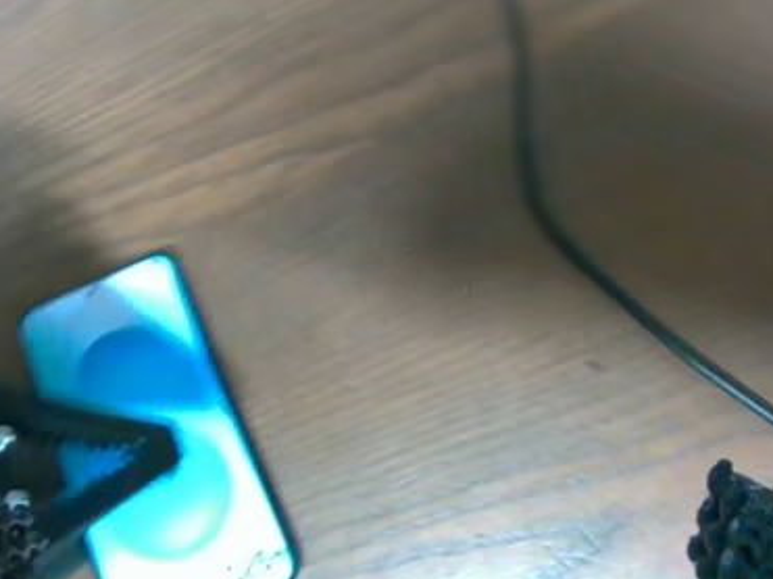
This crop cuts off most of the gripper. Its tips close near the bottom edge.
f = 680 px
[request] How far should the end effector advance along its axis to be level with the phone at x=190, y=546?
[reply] 0.140 metres
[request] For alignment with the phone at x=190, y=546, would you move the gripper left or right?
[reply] left
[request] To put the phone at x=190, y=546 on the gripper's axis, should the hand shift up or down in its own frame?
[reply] down
